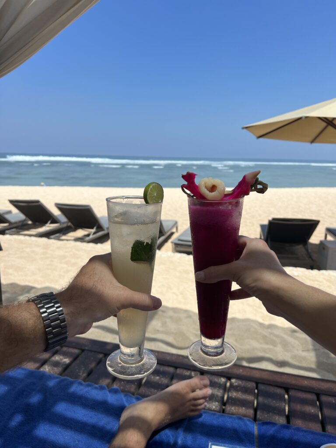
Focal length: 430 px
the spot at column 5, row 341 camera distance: 49.4 centimeters
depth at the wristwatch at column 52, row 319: 51.0 centimeters
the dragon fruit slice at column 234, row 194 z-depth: 49.1 centimeters
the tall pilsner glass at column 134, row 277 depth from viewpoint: 51.0 centimeters
